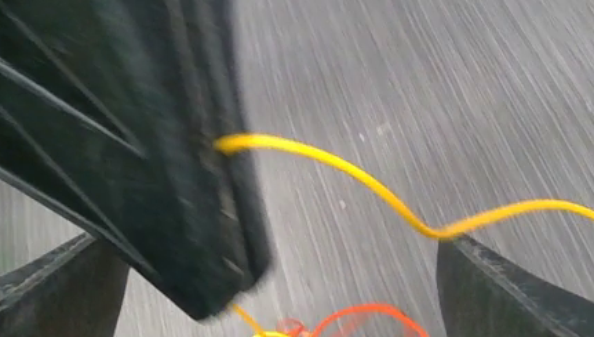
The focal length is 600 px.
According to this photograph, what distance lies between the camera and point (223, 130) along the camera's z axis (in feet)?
0.37

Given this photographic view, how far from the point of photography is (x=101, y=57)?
0.11 meters

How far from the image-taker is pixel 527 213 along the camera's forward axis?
0.40 metres

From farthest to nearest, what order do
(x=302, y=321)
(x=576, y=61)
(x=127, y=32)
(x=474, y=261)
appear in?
(x=576, y=61), (x=302, y=321), (x=474, y=261), (x=127, y=32)

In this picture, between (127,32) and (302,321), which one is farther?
(302,321)

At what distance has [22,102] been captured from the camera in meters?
0.12

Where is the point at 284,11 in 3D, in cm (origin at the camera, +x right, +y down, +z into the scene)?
(-1.1, -13.8, 52.8)

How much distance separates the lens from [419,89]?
1.513 ft

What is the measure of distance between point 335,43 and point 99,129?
405 millimetres

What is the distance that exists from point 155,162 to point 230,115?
0.056ft

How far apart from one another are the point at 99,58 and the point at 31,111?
0.02m

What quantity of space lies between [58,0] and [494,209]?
0.35m

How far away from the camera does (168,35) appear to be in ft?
0.34

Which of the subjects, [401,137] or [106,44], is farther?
[401,137]

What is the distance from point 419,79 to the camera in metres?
0.47

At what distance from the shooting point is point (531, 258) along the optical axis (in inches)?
15.20

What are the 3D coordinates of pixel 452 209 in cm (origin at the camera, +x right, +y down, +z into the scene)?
(10.8, 2.8, 41.3)

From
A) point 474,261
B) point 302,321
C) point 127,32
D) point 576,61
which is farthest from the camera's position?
point 576,61

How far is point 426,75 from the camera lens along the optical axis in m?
0.47

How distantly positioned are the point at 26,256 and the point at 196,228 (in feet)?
1.37

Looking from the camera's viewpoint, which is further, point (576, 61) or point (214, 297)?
point (576, 61)

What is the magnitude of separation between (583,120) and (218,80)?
0.38 m

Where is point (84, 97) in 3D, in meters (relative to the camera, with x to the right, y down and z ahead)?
(-0.040, -0.013, 0.111)
